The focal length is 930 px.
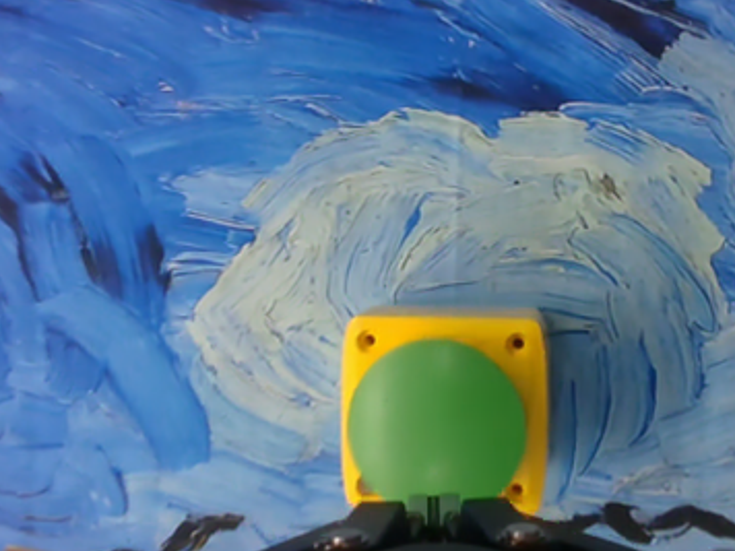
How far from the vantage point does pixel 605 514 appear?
0.373 meters

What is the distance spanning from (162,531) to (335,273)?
0.134 metres

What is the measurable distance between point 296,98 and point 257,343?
0.105 m

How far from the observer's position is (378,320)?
32.5cm

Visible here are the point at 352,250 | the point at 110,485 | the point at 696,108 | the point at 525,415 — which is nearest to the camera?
the point at 525,415

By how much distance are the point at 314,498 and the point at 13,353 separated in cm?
14.6

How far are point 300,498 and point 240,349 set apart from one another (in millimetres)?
67

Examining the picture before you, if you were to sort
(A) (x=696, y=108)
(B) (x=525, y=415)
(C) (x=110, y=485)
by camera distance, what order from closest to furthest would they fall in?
(B) (x=525, y=415), (A) (x=696, y=108), (C) (x=110, y=485)

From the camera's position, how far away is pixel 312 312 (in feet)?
1.297

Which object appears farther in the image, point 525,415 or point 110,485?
point 110,485

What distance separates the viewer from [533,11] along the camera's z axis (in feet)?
1.218

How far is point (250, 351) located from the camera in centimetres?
40.2

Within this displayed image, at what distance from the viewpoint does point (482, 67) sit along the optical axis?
0.377 metres

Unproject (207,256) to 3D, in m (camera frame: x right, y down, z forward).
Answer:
(-0.067, -0.008, 0.403)

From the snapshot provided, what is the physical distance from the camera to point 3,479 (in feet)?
1.398

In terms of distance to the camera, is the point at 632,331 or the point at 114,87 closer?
the point at 632,331

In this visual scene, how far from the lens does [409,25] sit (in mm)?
382

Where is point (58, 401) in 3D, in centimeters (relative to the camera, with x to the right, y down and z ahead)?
(-13.2, 5.4, 41.9)

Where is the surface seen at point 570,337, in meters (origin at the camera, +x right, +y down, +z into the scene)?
(0.083, 0.025, 0.375)

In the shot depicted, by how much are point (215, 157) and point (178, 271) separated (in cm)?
5.1

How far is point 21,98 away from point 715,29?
292 mm

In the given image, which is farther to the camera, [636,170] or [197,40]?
[197,40]

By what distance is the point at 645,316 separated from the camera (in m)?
0.368
